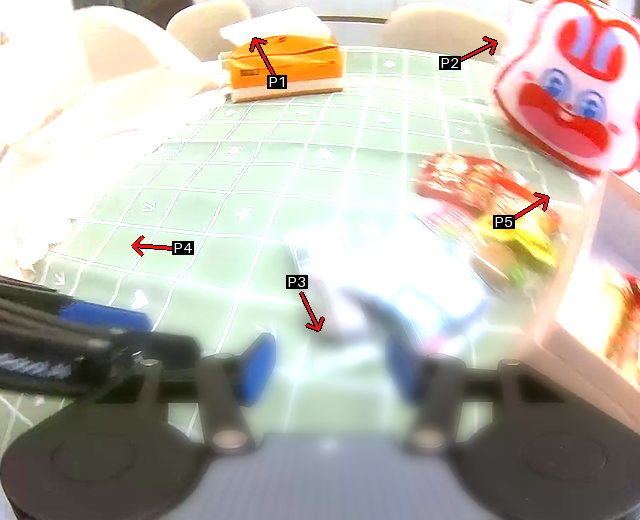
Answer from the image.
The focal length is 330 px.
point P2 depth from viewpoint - 60.9 centimetres
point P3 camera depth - 19.5 centimetres
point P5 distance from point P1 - 42.1 centimetres
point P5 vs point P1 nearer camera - point P5
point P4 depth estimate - 25.2 centimetres
